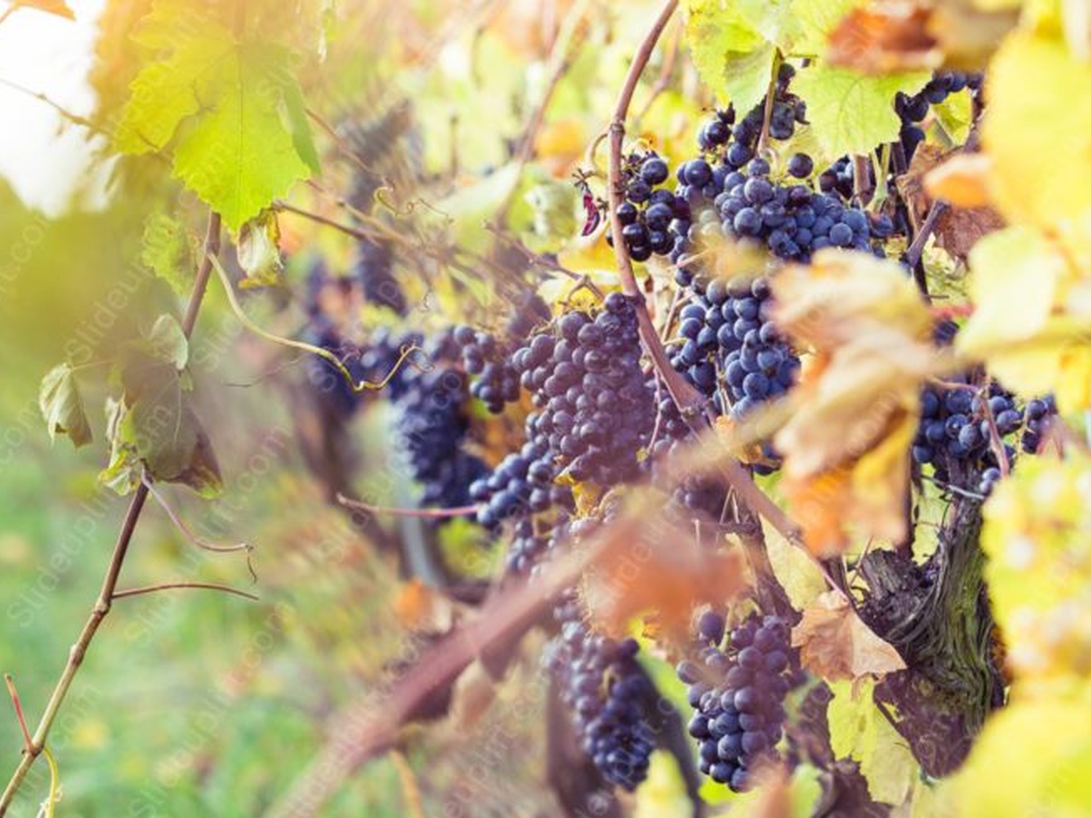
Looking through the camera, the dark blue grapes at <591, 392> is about 1.3m away.
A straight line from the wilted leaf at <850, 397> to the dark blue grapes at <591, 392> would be 0.4m long.
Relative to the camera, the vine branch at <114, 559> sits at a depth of 1.3m.
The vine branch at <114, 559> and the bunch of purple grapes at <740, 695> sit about 0.4m from each other.
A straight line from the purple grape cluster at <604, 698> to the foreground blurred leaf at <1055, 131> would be 0.8m long.
